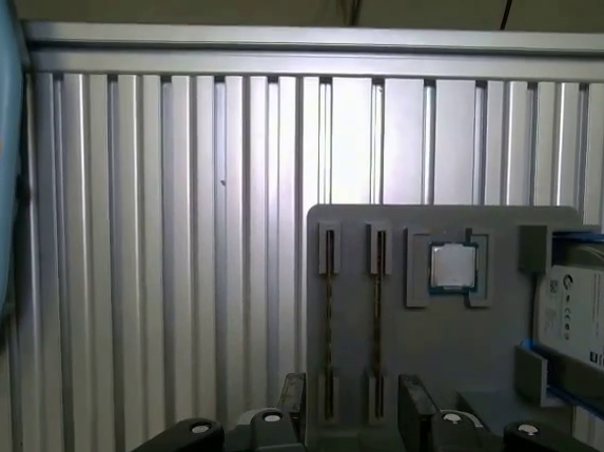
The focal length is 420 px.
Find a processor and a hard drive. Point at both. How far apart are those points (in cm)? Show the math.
Processor: at (451, 267), depth ≈ 30.1 cm
Hard drive: at (602, 317), depth ≈ 24.0 cm
Difference in the image plane ≈ 7.5 cm
Depth difference = 30.1 - 24.0 = 6.1 cm
Distance = √(difference in the image plane² + depth difference²) = √(7.5² + 6.1²) = 9.7 cm
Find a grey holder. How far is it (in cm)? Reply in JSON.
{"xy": [491, 349], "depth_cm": 31.6}
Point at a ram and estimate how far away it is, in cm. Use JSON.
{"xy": [377, 306], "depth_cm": 31.0}
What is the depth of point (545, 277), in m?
0.295
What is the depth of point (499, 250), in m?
0.312
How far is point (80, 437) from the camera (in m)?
0.322
